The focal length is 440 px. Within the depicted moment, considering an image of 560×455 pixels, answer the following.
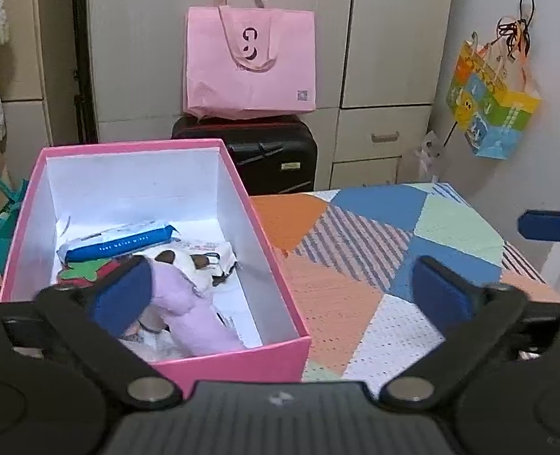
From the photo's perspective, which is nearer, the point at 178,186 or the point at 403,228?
the point at 178,186

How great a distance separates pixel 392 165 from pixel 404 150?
0.065 meters

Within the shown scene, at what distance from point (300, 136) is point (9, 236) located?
772 mm

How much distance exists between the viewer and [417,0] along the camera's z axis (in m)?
1.120

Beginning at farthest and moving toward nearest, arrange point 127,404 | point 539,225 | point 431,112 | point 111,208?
point 431,112 > point 111,208 > point 539,225 > point 127,404

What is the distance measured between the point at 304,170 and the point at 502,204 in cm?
54.7

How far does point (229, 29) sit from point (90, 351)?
101.8 cm

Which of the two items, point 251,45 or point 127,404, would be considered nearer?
point 127,404

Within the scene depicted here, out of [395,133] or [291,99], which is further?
[395,133]

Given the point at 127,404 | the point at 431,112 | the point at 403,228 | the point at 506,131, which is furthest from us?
the point at 431,112

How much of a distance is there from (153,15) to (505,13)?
91.9cm

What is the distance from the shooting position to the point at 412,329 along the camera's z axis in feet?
1.381

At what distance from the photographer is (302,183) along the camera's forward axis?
1092mm

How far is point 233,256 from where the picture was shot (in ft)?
1.498

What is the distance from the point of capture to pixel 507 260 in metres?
0.515

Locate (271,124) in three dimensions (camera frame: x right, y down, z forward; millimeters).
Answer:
(-21, -258, 1085)

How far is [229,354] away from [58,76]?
1.200 meters

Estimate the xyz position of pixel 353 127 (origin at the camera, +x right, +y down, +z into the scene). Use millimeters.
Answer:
(226, -303, 1320)

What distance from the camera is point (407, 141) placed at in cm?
141.9

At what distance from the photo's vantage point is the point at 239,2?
0.996 metres

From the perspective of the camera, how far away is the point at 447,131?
1324 millimetres

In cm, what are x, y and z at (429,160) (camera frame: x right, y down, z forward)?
(48.6, -20.8, 136.4)

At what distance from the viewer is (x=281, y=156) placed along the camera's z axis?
1.035 metres
